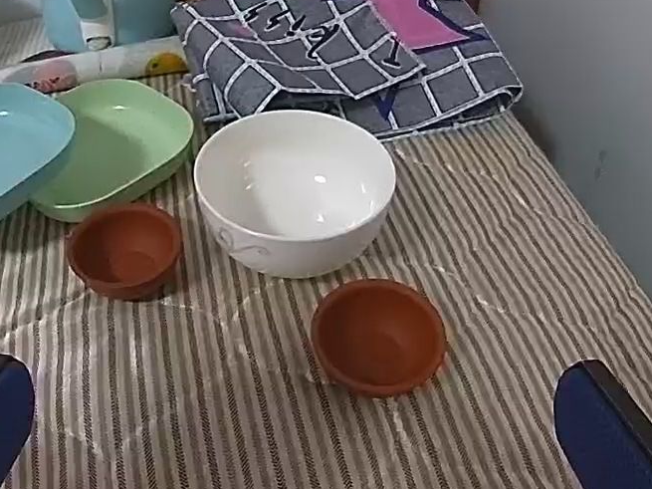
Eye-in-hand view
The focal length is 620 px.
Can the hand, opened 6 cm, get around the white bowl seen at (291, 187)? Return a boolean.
False
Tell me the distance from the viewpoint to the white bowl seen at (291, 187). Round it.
41 cm.
